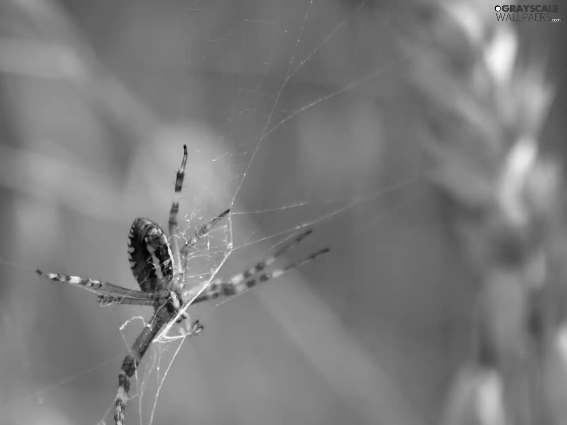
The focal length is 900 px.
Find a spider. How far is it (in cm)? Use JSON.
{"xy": [170, 286], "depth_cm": 11.7}
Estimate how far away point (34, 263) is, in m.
0.14
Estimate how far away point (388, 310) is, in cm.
15.5
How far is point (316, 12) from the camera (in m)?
0.14
